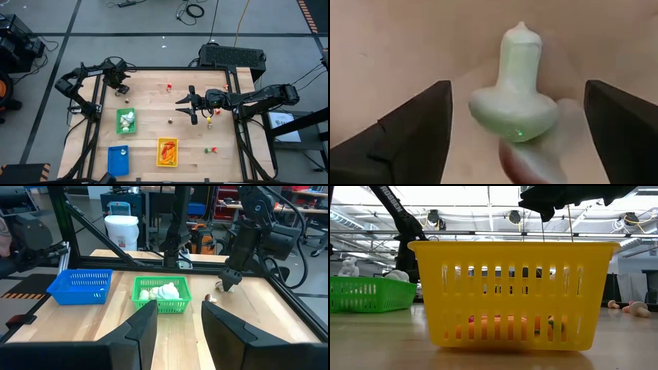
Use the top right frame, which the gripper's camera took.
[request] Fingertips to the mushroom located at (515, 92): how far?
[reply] About 0.6 cm from the mushroom located at (515, 92).
